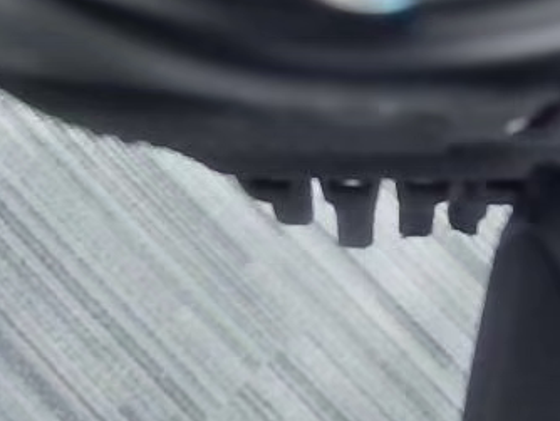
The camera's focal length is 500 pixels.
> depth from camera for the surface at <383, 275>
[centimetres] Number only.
57.1
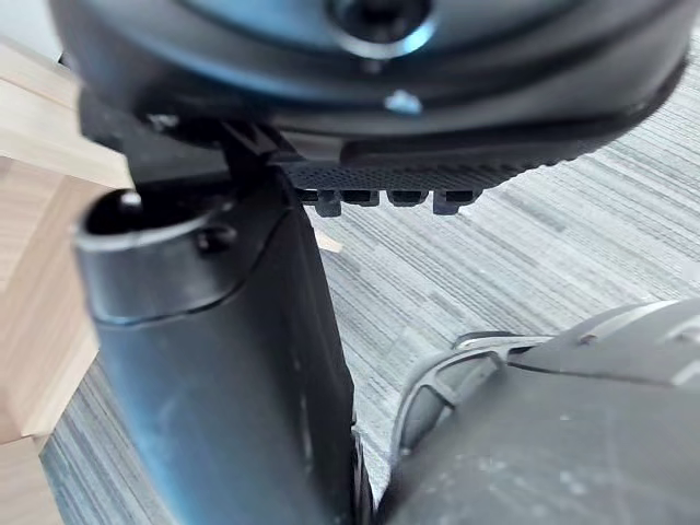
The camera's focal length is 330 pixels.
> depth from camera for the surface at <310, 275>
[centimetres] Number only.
6.9
